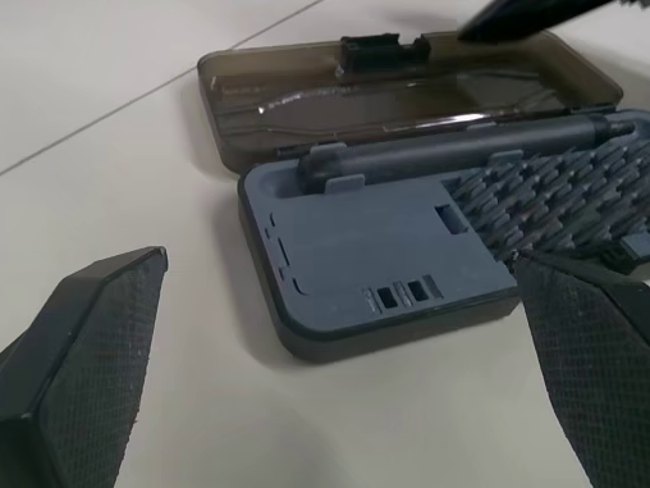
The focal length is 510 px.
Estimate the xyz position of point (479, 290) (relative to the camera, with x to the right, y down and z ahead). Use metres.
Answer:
(0.049, 0.015, 0.166)

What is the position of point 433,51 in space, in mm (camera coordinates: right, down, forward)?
(58, -103, 271)

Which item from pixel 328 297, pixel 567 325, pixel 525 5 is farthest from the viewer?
pixel 525 5

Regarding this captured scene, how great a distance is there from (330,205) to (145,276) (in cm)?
10.0

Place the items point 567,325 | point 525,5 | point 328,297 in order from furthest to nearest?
point 525,5 → point 328,297 → point 567,325

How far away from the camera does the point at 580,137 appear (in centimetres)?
21.4

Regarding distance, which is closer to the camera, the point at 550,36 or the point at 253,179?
the point at 253,179

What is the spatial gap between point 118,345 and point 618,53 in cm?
32.8

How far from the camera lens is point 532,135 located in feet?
0.687

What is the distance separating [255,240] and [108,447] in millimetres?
105

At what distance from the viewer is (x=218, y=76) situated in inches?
9.38

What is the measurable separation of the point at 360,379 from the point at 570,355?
0.257ft

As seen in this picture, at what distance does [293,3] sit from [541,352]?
287 millimetres

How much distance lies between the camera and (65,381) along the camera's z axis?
6.0cm

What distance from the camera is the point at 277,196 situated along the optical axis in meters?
0.185

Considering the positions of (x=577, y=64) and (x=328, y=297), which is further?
(x=577, y=64)

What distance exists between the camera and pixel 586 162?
209 mm

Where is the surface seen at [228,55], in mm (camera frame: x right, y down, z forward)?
(-49, -95, 249)

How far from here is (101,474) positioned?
2.76 inches

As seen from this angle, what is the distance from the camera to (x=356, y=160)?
187 mm

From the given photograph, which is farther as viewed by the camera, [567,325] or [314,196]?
[314,196]

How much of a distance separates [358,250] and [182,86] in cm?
13.9

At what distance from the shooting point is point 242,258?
0.590ft
